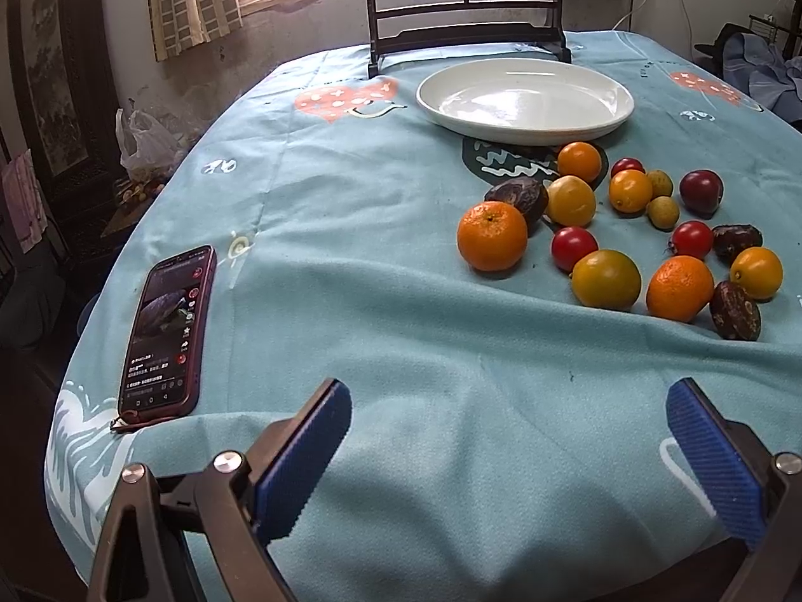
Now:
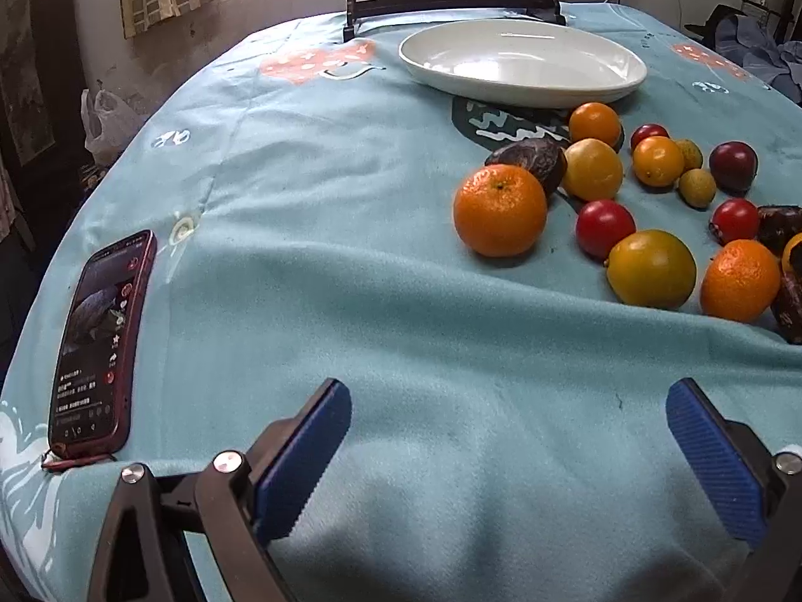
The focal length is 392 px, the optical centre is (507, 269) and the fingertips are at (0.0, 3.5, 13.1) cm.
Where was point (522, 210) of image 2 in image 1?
[505, 236]
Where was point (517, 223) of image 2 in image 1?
[503, 246]
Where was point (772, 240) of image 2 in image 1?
[725, 255]
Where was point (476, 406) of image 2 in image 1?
[464, 373]
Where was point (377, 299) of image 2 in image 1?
[399, 300]
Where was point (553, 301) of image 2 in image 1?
[523, 302]
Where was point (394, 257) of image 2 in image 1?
[413, 270]
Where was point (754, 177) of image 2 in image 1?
[719, 201]
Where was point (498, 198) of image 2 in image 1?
[488, 227]
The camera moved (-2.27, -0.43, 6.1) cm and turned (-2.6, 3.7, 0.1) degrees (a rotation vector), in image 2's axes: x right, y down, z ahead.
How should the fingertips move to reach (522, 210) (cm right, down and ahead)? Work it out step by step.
In image 1: (505, 236)
Lens distortion: small
Without the rotation = (505, 236) rotated by (2.6, -3.7, -0.1) degrees = (479, 218)
Parallax in x = 479 - 522 = -43 px
Pixels from centre = 479 - 507 = -28 px
Depth = (focal length * move right - pixels from centre * move ahead) / parallax = (392 * (-2.27) - (-28) * 6.1) / (-43) = (-889.84 - (-170.8)) / (-43) = -719.04 / (-43) = 16.7 cm
Right of the camera = (x - centre x) * depth / focal length = (522 - 507) * 16.7 / 392 = 0.6 cm
Down from the camera = (y - centre y) * depth / focal length = (210 - 269) * 16.7 / 392 = -2.5 cm
From the fingertips = (right, down, depth) - fingertips = (0.6, -2.5, 16.7) - (0.0, 3.5, 13.1) = (0.6, -6.0, 3.6) cm
Would closing now pinch that exact spot? no
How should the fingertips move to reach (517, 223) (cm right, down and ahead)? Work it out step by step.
In image 1: (503, 246)
Lens distortion: small
Without the rotation = (503, 246) rotated by (2.6, -3.7, -0.1) degrees = (478, 228)
Parallax in x = 478 - 517 = -39 px
Pixels from centre = 478 - 507 = -29 px
Depth = (focal length * move right - pixels from centre * move ahead) / parallax = (392 * (-2.27) - (-29) * 6.1) / (-39) = (-889.84 - (-176.9)) / (-39) = -712.94 / (-39) = 18.3 cm
Right of the camera = (x - centre x) * depth / focal length = (517 - 507) * 18.3 / 392 = 0.5 cm
Down from the camera = (y - centre y) * depth / focal length = (223 - 269) * 18.3 / 392 = -2.1 cm
From the fingertips = (right, down, depth) - fingertips = (0.5, -2.1, 18.3) - (0.0, 3.5, 13.1) = (0.5, -5.6, 5.2) cm
Would closing now pinch that exact spot? no
